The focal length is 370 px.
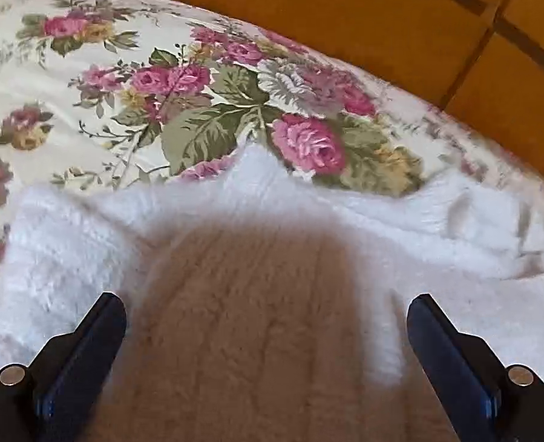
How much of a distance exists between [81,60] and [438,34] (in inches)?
15.63

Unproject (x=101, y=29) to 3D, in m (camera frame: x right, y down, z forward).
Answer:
(-0.132, -0.147, 0.241)

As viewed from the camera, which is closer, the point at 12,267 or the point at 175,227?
the point at 12,267

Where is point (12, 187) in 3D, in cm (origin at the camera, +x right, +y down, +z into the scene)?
(-11.9, -1.4, 14.1)

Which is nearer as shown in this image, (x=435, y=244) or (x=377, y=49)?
(x=435, y=244)

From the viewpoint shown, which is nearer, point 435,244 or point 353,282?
point 353,282

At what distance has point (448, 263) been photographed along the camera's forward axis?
0.615ft

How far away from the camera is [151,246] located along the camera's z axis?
0.442 ft

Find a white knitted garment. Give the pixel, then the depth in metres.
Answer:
(462, 277), 0.177 metres

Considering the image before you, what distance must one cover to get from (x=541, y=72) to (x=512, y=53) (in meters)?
0.058

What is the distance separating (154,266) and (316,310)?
0.205ft

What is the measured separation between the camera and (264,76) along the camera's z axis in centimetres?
26.9

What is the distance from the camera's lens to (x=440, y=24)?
37.7 centimetres

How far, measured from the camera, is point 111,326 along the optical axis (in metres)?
0.097

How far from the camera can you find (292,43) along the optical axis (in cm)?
37.5

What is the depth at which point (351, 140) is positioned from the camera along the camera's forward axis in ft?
0.847

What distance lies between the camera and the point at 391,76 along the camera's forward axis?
0.437 meters

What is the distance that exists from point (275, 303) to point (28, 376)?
0.091 metres
